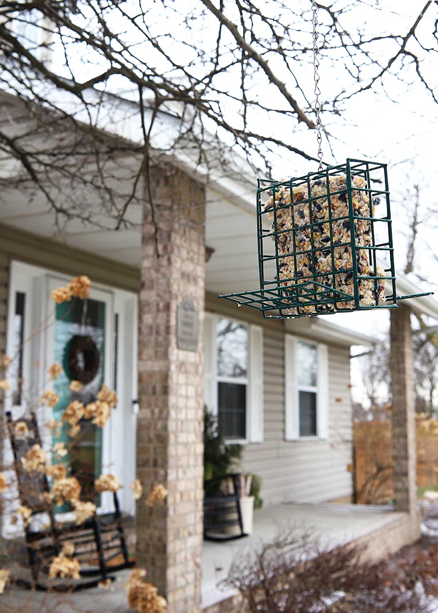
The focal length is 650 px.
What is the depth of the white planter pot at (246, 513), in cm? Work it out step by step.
Endpoints: (247, 496), (247, 534)
Physical size ≈ 38.4 cm
Size in the image = 534 − 496 = 38 px
Distance = focal length × physical size ÷ size in the image = 650 × 38.4 ÷ 38 = 656.8 cm
